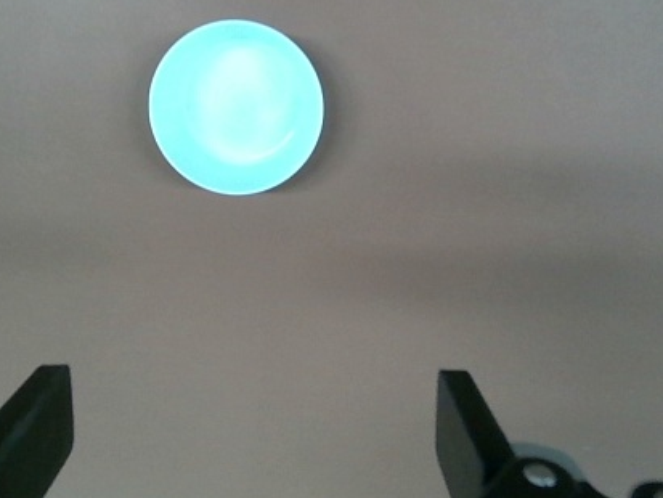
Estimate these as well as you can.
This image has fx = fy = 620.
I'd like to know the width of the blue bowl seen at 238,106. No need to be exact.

About 12 centimetres.

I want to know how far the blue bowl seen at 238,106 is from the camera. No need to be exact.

About 46 centimetres.

